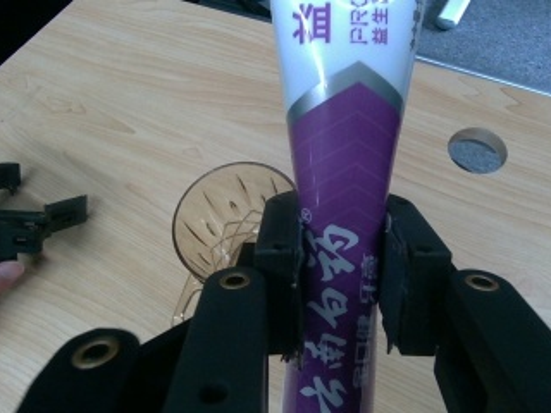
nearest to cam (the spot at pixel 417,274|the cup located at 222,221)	the spot at pixel 417,274
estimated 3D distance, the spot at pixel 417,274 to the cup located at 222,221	21 centimeters
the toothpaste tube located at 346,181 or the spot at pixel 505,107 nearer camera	the toothpaste tube located at 346,181
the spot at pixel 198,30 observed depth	46 centimeters
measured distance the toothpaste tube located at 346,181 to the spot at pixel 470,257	24 centimeters
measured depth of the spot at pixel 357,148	8 centimeters
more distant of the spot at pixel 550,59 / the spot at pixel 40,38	the spot at pixel 550,59
